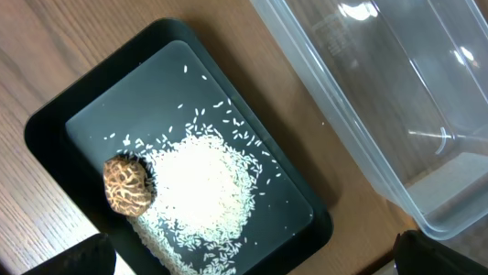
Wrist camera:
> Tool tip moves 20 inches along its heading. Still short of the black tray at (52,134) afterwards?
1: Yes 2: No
2
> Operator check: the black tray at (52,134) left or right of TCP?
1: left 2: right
1
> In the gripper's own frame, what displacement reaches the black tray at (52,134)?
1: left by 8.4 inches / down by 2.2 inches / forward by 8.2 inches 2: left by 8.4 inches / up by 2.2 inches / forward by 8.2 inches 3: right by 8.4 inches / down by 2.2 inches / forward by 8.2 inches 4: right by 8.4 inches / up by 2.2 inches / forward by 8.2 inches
1
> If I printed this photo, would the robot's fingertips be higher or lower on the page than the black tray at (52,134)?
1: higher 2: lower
2
